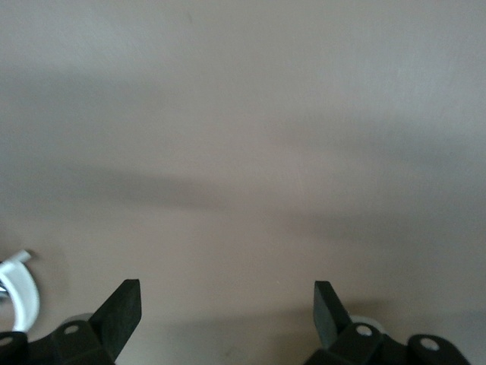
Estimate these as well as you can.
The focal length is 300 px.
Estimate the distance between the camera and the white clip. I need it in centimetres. ~32.5 cm.
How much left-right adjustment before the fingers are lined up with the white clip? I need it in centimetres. 24.3 cm to the left.
